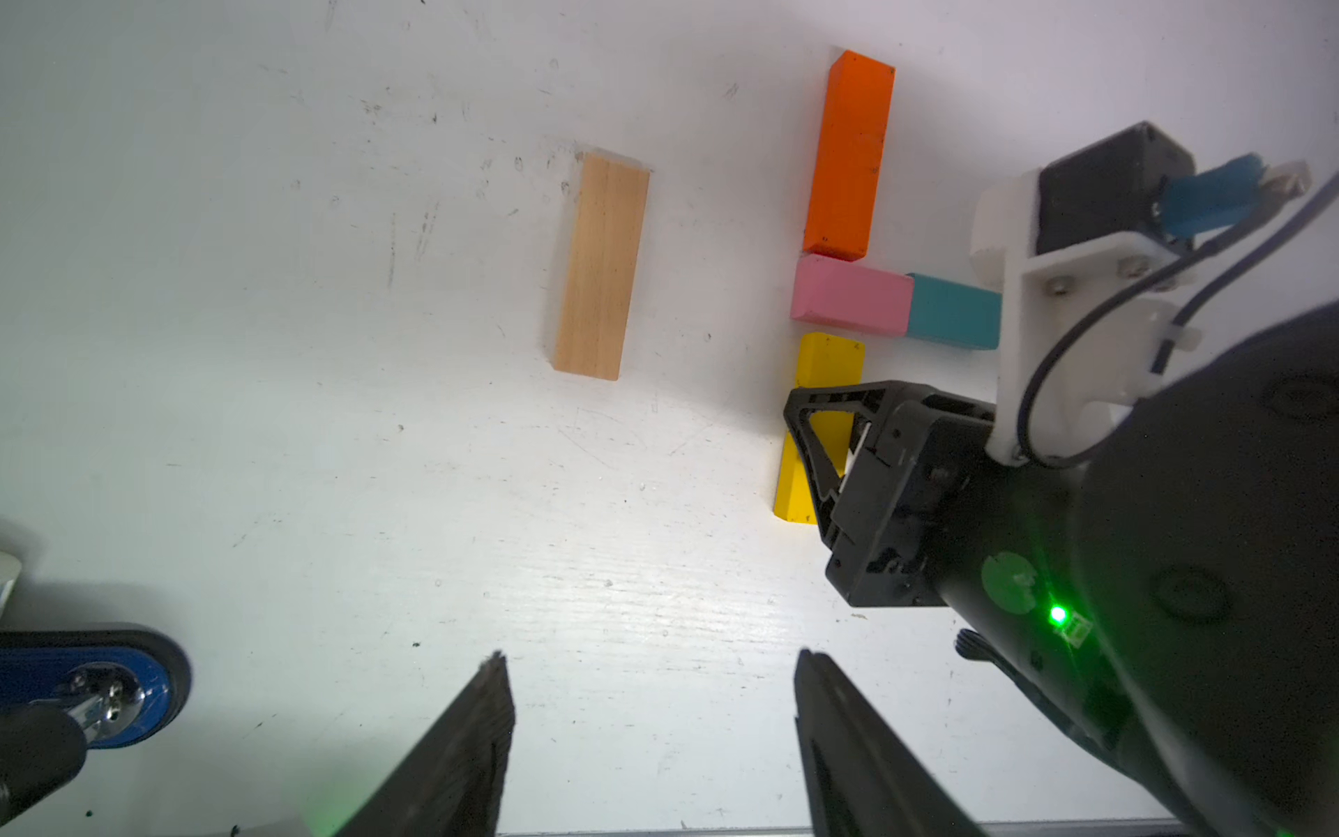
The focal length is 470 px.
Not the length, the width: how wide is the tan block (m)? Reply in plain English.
Best guess: 0.028 metres.
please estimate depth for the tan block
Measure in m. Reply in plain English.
It's about 0.207 metres away.
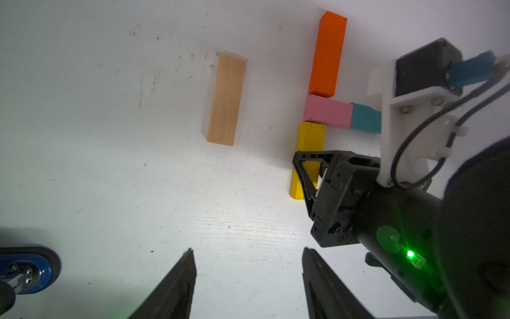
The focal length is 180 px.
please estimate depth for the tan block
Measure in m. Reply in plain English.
It's about 0.193 metres away.
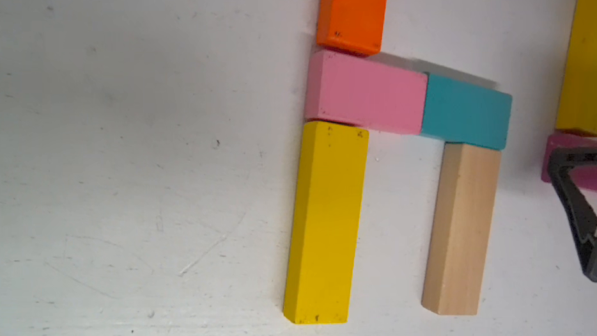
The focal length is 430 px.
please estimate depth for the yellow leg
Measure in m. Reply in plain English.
It's about 0.201 metres away.
